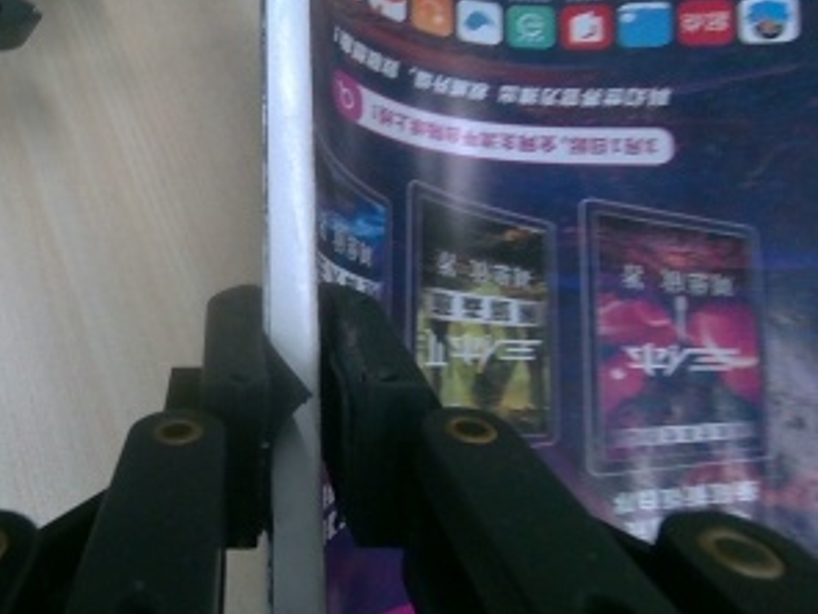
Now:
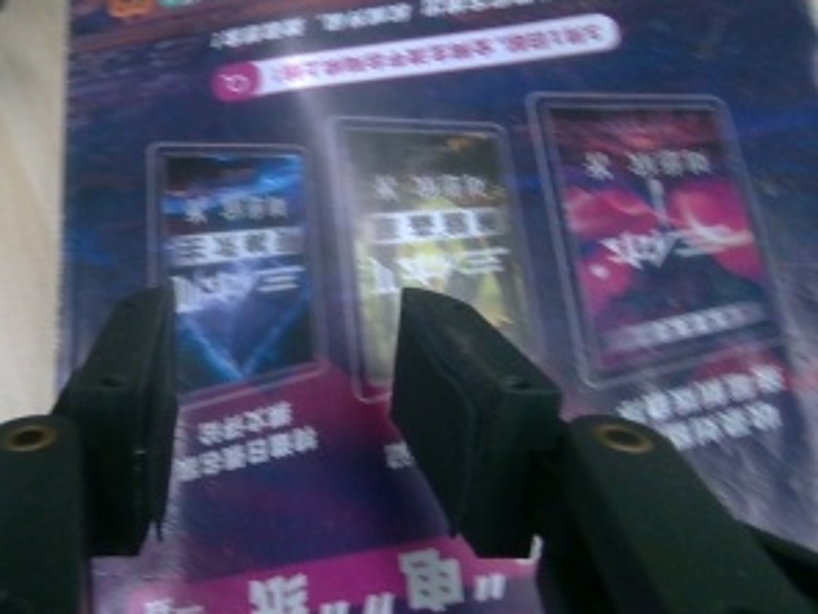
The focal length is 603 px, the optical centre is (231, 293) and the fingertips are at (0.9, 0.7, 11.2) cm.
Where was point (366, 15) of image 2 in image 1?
[450, 84]
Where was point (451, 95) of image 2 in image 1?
[513, 185]
